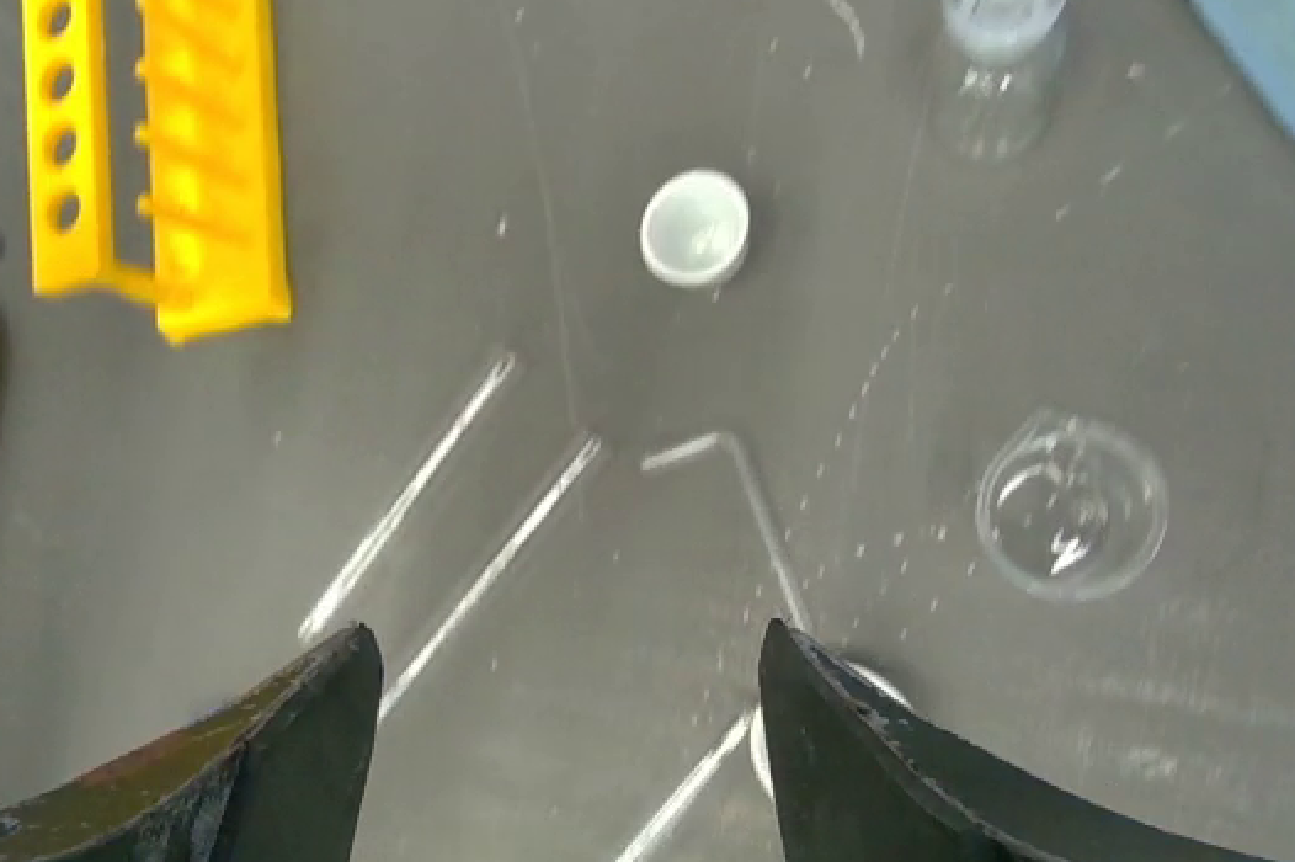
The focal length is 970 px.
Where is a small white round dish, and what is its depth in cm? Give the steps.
Position in the image: (700, 215)
Edges: (695, 171), (695, 286)
Span in pixels = 286 - 171 = 115 px
Actual span ~ 4.9 cm
Distance = focal length * actual span / span in pixels = 970 * 4.9 / 115 = 41.3 cm
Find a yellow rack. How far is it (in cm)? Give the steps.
Position in the image: (208, 67)
Edges: (29, 134), (277, 124)
Span in pixels = sqrt((277 - 29)**2 + (134 - 124)**2) = 248 px
Actual span ~ 11.9 cm
Distance = focal length * actual span / span in pixels = 970 * 11.9 / 248 = 46.5 cm
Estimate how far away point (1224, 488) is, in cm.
36.3
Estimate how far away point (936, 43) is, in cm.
40.9
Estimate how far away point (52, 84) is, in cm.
45.7
